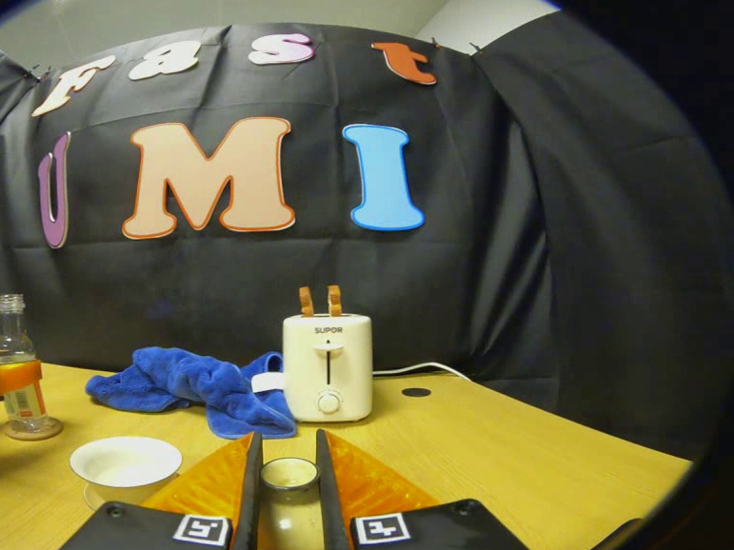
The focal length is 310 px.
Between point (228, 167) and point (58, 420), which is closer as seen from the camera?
point (58, 420)

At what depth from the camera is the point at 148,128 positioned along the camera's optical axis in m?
0.542

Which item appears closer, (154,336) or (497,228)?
(154,336)

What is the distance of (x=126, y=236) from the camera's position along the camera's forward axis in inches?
20.74

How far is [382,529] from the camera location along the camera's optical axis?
0.176 ft

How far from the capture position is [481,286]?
2.257 feet

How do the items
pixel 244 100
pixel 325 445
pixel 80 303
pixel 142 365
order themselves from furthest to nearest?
pixel 244 100
pixel 80 303
pixel 142 365
pixel 325 445

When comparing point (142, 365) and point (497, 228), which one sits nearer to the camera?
point (142, 365)

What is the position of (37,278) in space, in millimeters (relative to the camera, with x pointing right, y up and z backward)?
(-783, 20, -415)

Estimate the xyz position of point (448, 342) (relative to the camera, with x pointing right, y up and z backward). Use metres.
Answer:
(0.198, -0.171, -0.686)

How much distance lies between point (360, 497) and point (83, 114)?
1.062 meters

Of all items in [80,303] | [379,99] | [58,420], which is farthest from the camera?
[379,99]

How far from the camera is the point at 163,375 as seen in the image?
1.263ft

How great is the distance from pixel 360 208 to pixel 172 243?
0.427 metres

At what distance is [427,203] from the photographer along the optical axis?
703 mm

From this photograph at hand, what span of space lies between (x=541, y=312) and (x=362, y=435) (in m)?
0.530

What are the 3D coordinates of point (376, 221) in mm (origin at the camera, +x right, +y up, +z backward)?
(25, 136, -678)

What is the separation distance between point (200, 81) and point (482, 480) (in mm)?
1112

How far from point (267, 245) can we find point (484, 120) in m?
0.733

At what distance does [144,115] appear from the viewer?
21.80 inches

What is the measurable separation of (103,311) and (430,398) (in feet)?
2.459

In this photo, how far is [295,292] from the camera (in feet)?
2.098

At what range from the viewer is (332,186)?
673 millimetres
